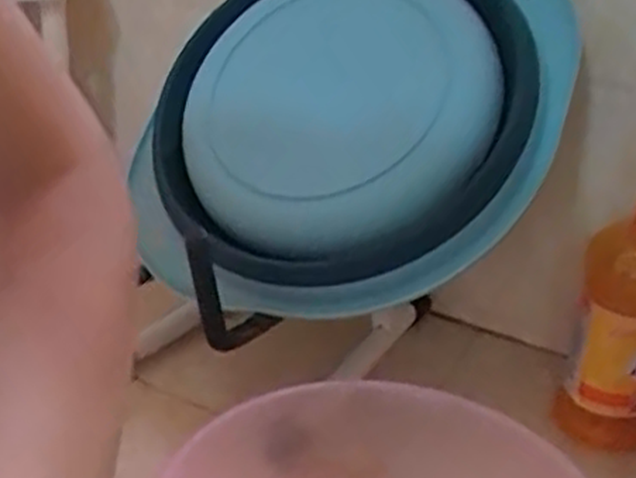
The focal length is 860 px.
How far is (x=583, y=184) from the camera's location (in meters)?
0.796

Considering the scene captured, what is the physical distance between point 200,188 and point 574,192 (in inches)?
13.61

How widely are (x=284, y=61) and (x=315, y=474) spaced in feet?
1.182

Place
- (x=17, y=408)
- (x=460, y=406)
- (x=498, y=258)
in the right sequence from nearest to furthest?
(x=17, y=408) < (x=460, y=406) < (x=498, y=258)

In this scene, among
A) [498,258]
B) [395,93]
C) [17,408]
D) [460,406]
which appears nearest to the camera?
[17,408]

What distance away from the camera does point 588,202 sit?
799 millimetres

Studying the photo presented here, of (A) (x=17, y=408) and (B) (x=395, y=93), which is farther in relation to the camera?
(B) (x=395, y=93)

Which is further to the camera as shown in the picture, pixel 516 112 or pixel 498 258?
pixel 498 258

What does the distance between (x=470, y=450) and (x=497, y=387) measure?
0.303 m

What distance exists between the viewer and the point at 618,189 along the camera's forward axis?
0.758 m

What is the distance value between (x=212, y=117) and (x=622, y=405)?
0.436 m

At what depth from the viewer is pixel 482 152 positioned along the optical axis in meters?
0.710

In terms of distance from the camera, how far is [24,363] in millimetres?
309

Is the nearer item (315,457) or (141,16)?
(315,457)

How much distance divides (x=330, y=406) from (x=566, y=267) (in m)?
0.297

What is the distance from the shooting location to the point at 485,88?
2.282 ft

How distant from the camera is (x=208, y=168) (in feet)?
2.407

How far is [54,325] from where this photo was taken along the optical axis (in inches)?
12.29

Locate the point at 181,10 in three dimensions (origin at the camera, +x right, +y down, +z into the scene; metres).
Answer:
(-0.150, -0.251, 0.951)

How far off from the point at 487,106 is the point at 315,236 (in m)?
0.175

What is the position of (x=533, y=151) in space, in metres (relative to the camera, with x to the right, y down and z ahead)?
(0.165, -0.067, 0.664)

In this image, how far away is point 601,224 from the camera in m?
0.791

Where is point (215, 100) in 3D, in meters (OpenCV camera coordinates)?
(-0.091, -0.122, 0.762)
